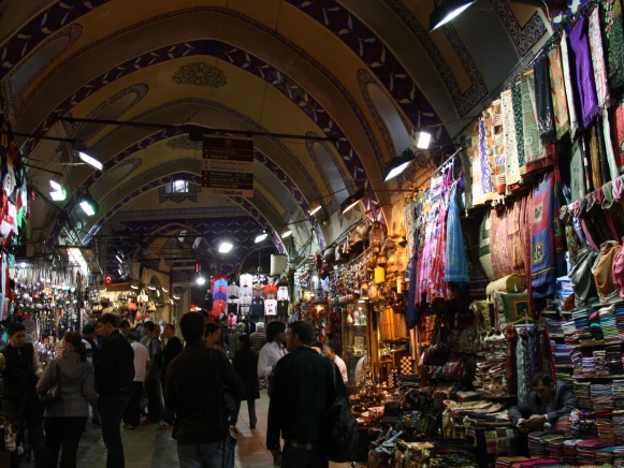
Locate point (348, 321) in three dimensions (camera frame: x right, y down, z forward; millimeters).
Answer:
(686, 1643, 12094)

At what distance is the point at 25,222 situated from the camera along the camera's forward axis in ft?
32.8

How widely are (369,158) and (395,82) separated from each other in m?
2.23

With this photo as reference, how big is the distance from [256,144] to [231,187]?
15.2 feet

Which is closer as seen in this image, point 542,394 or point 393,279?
point 542,394

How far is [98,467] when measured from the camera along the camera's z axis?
6491 mm

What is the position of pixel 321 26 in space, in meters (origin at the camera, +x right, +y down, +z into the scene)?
(0.13, -2.86, 8.86)

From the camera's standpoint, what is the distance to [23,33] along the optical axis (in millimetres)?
7654

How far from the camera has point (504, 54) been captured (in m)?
6.73

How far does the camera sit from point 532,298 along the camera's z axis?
5802 millimetres

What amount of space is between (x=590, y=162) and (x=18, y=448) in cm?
573

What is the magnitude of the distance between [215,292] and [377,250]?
39.5 feet

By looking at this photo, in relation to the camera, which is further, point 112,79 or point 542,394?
point 112,79

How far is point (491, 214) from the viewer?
6.96 metres

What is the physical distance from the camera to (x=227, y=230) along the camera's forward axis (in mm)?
22666

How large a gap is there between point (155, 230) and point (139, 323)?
4938 mm

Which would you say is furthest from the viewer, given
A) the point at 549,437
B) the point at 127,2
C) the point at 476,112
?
the point at 127,2

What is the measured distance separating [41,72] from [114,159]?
4.39 m

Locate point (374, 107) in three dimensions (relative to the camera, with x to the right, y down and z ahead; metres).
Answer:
(0.95, -1.92, 9.81)

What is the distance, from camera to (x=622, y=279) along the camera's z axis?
176 inches

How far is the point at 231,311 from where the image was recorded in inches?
957

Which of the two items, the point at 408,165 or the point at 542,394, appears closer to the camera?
the point at 542,394

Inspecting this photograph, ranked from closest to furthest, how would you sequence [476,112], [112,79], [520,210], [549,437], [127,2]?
[549,437] < [520,210] < [476,112] < [127,2] < [112,79]
